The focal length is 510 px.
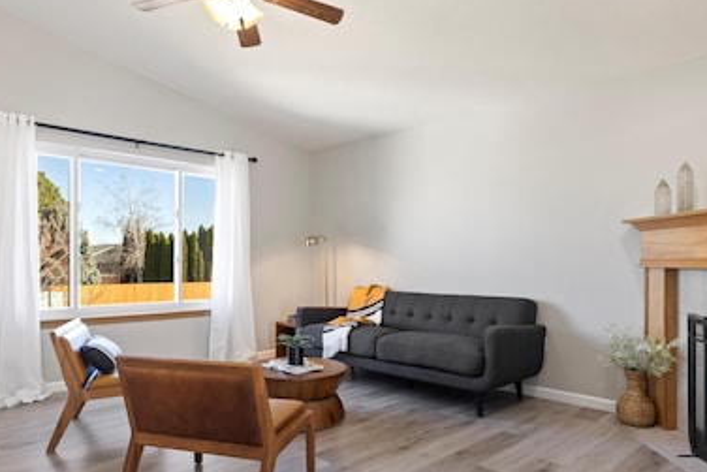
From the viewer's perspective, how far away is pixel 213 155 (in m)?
5.41

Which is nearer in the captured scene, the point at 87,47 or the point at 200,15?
the point at 200,15

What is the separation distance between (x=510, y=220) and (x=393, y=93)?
1.51 metres

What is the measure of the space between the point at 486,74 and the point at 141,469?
3.59 meters

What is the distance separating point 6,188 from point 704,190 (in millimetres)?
5144

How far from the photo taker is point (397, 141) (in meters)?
5.49

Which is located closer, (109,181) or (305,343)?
(305,343)

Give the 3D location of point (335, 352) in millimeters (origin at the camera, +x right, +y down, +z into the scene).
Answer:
(-173, 1097, 4655)

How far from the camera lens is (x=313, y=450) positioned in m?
2.58

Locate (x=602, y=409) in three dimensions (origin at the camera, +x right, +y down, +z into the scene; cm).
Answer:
(188, 132, 382)

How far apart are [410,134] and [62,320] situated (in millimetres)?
3770

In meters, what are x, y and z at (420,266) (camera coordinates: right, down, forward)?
(0.67, 0.33, 5.20)

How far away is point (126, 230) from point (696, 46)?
4.80 m

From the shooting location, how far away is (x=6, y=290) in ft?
13.0

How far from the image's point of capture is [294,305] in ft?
20.0

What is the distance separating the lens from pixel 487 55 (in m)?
3.75

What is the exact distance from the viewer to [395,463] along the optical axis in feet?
9.19

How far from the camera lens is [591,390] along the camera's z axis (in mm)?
3919

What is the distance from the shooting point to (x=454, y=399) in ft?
13.6

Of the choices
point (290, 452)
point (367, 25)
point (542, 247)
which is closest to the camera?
point (290, 452)

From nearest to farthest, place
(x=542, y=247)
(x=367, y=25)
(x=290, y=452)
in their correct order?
1. (x=290, y=452)
2. (x=367, y=25)
3. (x=542, y=247)

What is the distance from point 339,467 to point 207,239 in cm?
336

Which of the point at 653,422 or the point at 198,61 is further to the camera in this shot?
the point at 198,61
